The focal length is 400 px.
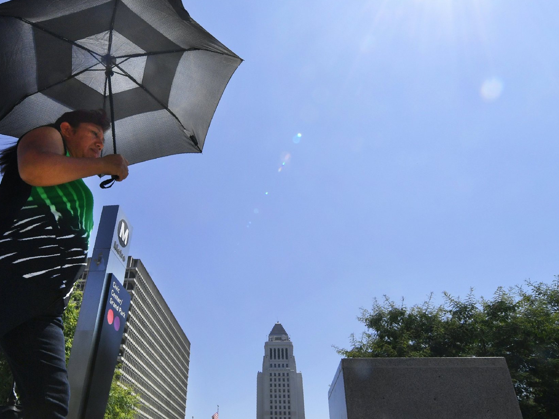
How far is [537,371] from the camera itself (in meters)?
23.4

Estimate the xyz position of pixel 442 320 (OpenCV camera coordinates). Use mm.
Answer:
(12096, 8265, 29824)

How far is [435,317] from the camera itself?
30.1 m

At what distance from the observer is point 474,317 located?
29.3m

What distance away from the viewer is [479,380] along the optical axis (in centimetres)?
358

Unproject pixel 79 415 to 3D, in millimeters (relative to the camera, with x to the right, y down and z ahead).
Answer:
(-1454, 1498, 2852)

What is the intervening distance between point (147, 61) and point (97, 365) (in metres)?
2.34

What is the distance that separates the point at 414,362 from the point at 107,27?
11.9 feet

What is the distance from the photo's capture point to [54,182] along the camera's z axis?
4.94 feet

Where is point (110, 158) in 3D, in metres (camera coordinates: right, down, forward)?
(-0.68, -0.20, 1.58)

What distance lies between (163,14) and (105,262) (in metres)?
2.20

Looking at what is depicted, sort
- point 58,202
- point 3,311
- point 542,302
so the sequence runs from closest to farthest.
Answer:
point 3,311 → point 58,202 → point 542,302

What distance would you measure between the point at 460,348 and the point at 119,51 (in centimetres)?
2918

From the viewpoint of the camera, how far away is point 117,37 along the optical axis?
2.42 m

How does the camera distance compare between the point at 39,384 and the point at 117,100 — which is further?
the point at 117,100

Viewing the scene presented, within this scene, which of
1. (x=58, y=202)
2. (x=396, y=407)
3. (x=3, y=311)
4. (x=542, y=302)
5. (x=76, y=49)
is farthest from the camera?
(x=542, y=302)

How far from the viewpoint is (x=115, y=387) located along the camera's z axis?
22522mm

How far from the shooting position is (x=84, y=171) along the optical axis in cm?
152

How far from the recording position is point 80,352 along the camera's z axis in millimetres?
3120

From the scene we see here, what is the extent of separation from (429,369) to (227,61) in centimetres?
313

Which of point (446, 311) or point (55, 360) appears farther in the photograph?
point (446, 311)

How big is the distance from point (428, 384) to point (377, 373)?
1.49 feet
